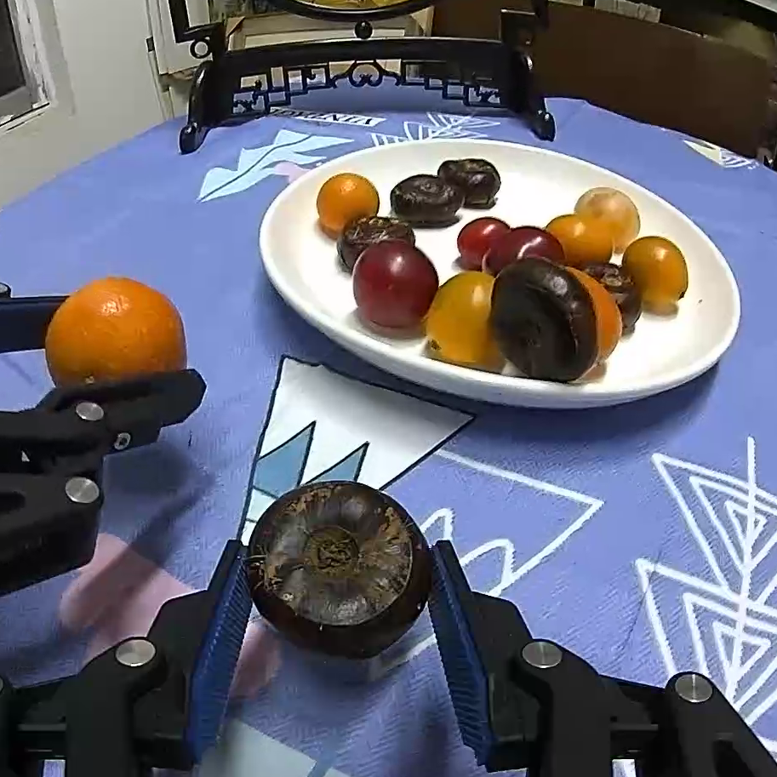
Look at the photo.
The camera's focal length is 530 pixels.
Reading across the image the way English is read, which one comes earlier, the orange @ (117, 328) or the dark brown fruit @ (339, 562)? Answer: the orange
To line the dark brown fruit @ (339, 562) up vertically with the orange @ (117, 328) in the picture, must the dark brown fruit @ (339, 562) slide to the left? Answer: yes
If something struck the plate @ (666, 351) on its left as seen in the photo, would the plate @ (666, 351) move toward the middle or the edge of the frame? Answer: the edge
